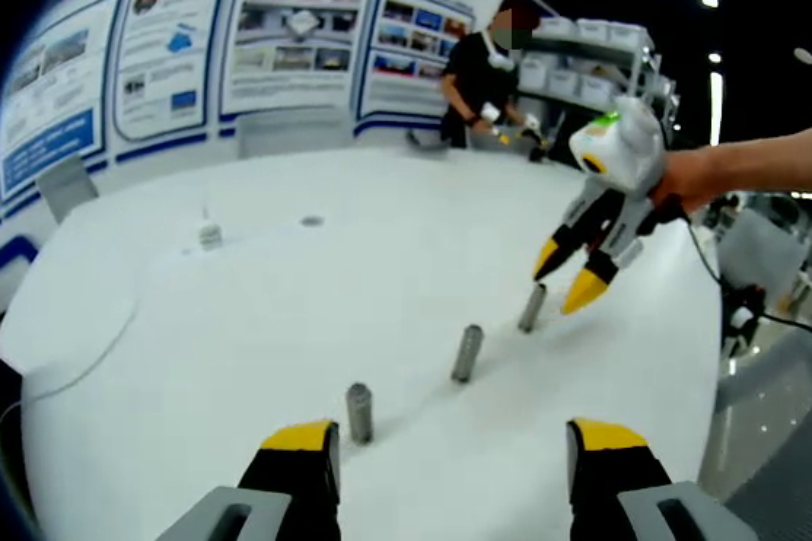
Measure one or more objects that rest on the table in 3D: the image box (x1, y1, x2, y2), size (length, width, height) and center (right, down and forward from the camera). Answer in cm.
1. metal cylinder: [346, 384, 373, 445]; [1.5, 1.0, 5.7]; [-3.1, 9.3, 17.8] cm
2. metal cylinder: [452, 324, 484, 384]; [1.5, 0.8, 5.7]; [4.6, 6.9, 23.2] cm

